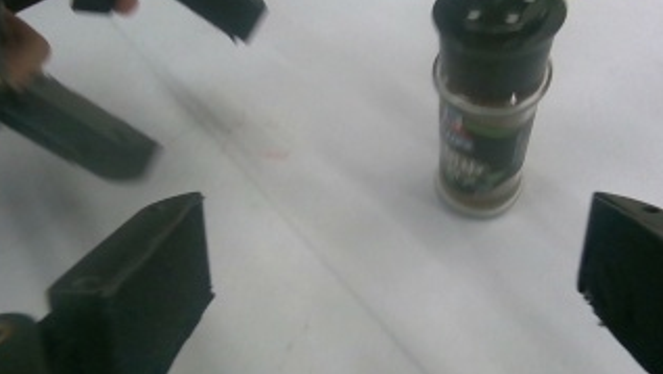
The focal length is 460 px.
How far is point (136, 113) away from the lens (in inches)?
12.04

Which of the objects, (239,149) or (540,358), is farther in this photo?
(239,149)

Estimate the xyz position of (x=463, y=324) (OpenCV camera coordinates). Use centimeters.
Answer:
(5.6, 5.9, 19.0)

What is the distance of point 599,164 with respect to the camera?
22.0 centimetres

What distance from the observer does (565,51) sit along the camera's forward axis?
265mm

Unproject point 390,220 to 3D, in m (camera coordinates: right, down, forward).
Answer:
(0.029, 0.017, 0.225)

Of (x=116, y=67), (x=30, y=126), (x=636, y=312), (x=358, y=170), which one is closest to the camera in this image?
(x=636, y=312)

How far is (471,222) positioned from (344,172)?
2.85 inches

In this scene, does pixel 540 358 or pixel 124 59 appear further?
pixel 124 59

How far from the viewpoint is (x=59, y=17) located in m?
0.394

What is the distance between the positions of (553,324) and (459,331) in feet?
0.126

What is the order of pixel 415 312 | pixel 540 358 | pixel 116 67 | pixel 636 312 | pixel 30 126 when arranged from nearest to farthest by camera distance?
1. pixel 636 312
2. pixel 30 126
3. pixel 540 358
4. pixel 415 312
5. pixel 116 67

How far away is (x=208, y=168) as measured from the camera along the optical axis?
0.267 m

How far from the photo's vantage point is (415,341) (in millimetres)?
190

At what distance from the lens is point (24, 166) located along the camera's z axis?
0.297m

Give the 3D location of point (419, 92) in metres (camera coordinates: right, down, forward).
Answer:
(0.053, -0.056, 0.269)

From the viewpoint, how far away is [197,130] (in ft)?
0.941

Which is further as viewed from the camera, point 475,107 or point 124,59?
point 124,59

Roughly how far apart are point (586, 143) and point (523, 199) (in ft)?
0.160

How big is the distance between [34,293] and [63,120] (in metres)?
0.144

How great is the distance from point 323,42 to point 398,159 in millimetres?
116

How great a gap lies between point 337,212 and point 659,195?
15.3 cm

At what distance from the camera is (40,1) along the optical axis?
16.27 inches
